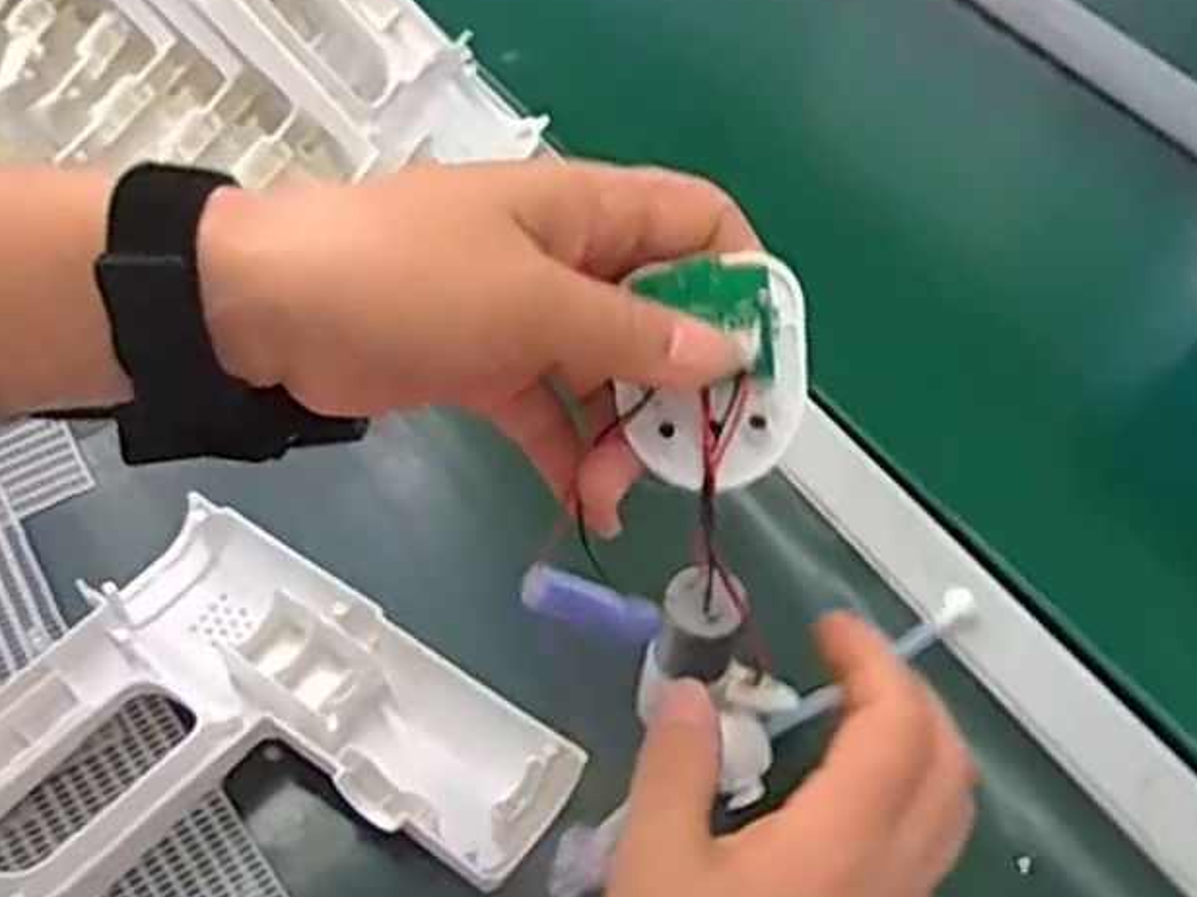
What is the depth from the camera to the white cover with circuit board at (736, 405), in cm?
33.7
